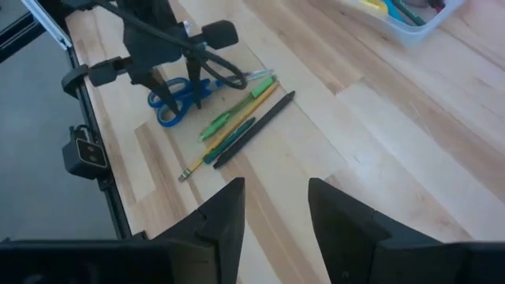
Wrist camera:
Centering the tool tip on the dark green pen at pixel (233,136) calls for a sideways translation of 3.7 cm to the left.
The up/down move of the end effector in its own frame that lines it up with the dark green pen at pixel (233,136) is 5.6 cm down.
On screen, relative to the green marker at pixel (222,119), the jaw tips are lower.
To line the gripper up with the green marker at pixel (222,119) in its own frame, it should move 5.4 cm to the left and 3.8 cm down.
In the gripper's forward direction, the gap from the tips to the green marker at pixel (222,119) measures 25.0 cm.
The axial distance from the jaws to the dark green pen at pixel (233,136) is 22.8 cm.
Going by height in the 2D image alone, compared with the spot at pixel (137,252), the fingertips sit higher.
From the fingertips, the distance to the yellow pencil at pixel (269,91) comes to 26.5 cm.
